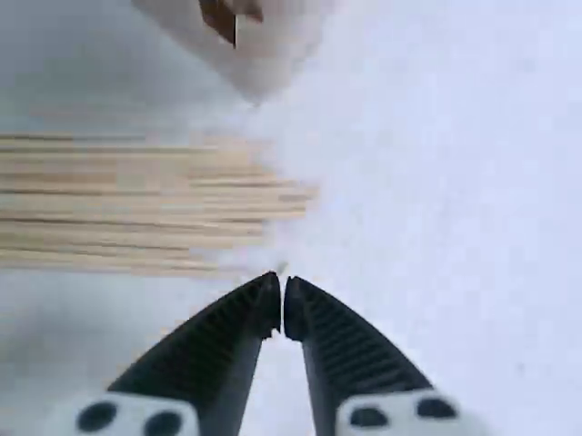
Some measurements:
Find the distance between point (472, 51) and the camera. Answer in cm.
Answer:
29.0 cm
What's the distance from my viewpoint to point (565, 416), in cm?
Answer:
31.7 cm
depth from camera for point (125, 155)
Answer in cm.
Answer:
25.6 cm
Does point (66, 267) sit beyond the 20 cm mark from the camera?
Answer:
yes
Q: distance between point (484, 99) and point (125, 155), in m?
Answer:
0.246 m
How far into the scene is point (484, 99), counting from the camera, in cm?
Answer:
29.2 cm
